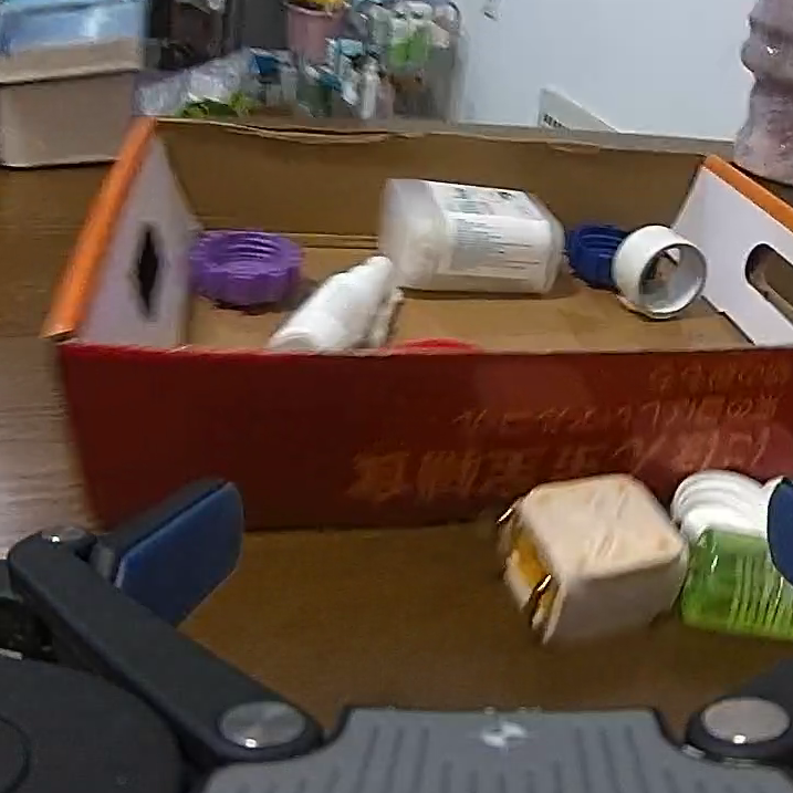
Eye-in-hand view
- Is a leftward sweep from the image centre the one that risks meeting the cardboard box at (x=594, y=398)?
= no
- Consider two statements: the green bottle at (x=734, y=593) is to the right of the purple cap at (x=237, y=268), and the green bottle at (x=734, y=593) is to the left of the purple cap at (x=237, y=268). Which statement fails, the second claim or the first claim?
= the second claim
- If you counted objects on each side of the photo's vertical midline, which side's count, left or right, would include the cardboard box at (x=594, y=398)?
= right
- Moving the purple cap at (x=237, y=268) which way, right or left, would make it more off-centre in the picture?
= left
